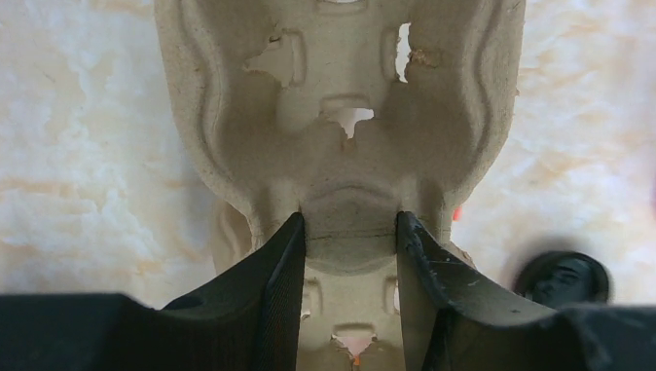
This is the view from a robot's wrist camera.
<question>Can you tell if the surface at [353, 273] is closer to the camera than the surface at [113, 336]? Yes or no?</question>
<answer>no</answer>
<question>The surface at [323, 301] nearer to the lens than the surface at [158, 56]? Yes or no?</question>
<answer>yes</answer>
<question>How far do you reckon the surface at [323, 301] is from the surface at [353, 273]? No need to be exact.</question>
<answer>21 mm</answer>
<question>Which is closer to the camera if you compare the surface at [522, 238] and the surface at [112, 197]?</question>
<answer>the surface at [112, 197]</answer>
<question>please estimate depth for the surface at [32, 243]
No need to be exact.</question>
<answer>332 mm</answer>
